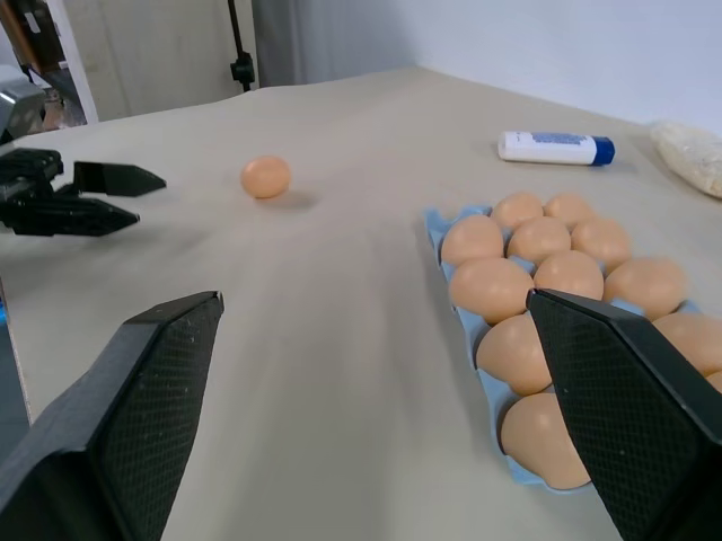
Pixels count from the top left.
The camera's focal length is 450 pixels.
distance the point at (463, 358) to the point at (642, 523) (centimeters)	21.6
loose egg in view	Yes
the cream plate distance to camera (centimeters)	No cream plate in view
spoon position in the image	Not found
